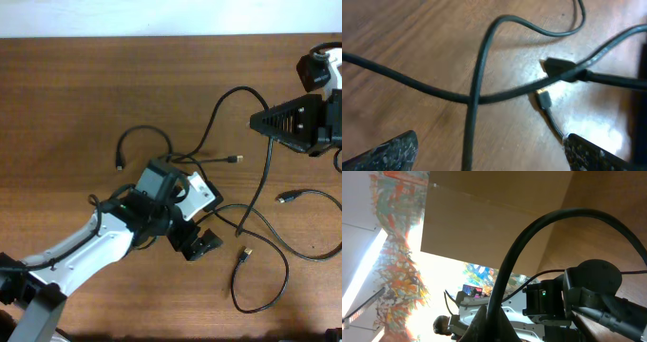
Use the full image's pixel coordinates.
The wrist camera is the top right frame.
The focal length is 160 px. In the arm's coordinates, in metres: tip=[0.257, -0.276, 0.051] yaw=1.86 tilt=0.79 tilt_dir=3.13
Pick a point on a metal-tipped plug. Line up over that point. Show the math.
Metal-tipped plug: pixel (544, 99)
Where the gripper would land: (476, 136)
Gap right in the image ≈ 0.081 m
Gap up in the image ≈ 0.043 m
Image right, in the arm's axes = (cos(yaw), sin(yaw)) = (cos(1.86), sin(1.86)) = (-0.285, 0.958)
Image up, in the arm's axes = (-sin(yaw), cos(yaw)) = (-0.958, -0.285)
Move = gap right × image right + gap up × image up = 0.081 × (-0.285, 0.958) + 0.043 × (-0.958, -0.285) = (-0.064, 0.065) m
Target = tip + move = (0.257, -0.276) + (-0.064, 0.065) = (0.193, -0.211) m
Length of the move = √((-0.064)² + 0.065²) = 0.091 m
Lined up to begin with (within 0.02 m)? 0.091 ≥ 0.02, so no
